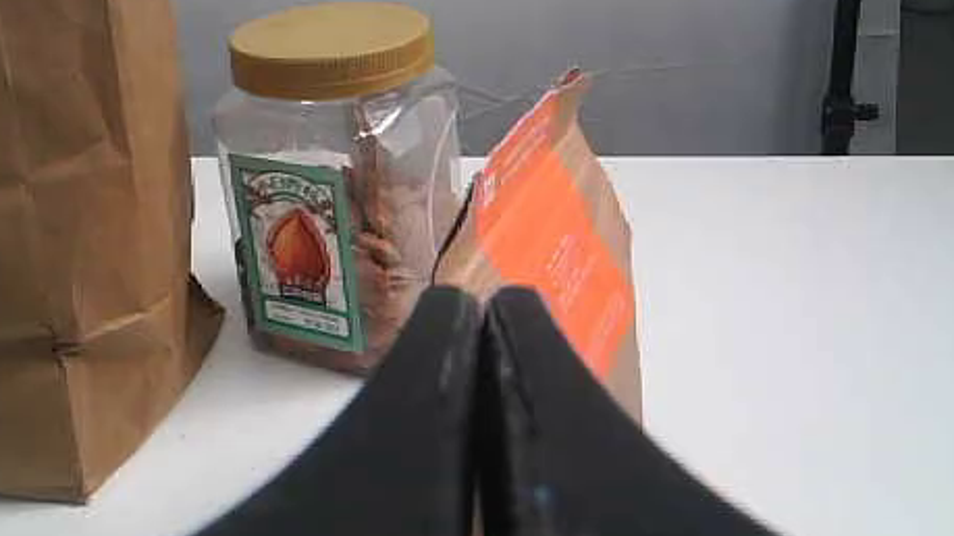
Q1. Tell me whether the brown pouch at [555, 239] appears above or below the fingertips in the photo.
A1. Above

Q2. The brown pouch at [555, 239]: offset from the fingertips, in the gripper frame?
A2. Right: 2.9cm, down: 7.4cm and forward: 19.1cm

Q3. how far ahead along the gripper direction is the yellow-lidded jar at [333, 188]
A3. Around 32.3cm

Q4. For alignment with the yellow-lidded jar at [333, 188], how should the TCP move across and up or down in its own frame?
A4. Left: 5.7cm and down: 11.3cm

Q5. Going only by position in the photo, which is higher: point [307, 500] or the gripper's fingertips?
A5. The gripper's fingertips

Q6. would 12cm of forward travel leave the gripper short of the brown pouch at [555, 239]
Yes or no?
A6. Yes

